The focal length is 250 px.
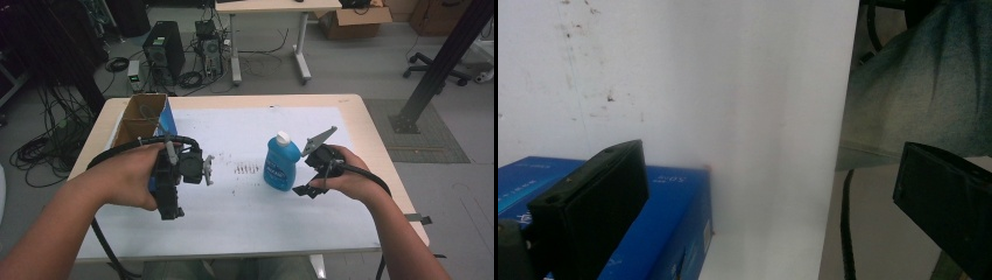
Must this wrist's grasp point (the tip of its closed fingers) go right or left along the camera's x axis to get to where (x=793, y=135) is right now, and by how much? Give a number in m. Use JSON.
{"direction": "right", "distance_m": 0.042}

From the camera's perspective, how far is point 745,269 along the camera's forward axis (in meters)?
0.349

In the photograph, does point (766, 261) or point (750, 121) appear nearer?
point (750, 121)

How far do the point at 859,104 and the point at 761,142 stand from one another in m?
0.179

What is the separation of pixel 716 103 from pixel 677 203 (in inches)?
4.32

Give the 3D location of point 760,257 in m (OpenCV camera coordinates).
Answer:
(0.021, 0.157, 0.338)

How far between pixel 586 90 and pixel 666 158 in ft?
0.386

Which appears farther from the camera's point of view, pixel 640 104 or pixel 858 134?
pixel 858 134

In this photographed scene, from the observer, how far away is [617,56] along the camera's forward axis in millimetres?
268

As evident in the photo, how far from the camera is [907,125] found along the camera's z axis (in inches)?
13.64

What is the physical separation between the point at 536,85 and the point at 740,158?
253 mm

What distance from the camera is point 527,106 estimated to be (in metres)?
0.302

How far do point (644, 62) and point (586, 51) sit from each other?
0.065 m

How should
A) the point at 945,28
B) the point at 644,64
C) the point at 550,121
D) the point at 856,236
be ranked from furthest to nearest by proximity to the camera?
the point at 856,236 > the point at 945,28 > the point at 550,121 > the point at 644,64

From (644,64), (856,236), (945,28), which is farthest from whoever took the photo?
(856,236)

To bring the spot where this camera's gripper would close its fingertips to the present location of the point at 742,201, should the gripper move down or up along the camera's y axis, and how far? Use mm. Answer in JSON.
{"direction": "down", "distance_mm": 67}

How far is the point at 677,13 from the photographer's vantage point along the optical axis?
24.6 centimetres

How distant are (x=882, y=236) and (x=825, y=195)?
3.202 ft

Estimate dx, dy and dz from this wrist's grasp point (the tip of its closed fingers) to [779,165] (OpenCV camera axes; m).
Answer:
(0.029, 0.021, 0.173)

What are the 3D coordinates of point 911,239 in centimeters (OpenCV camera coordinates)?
(70.1, 41.8, 105.4)

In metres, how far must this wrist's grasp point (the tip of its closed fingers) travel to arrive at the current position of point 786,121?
0.161

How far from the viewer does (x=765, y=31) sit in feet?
0.794

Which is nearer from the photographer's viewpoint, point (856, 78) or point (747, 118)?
point (747, 118)

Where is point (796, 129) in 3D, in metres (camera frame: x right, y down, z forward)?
(0.055, -0.012, 0.270)

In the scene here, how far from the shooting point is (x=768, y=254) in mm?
335

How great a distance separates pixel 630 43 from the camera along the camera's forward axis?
0.261 m

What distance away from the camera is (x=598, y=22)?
0.258m
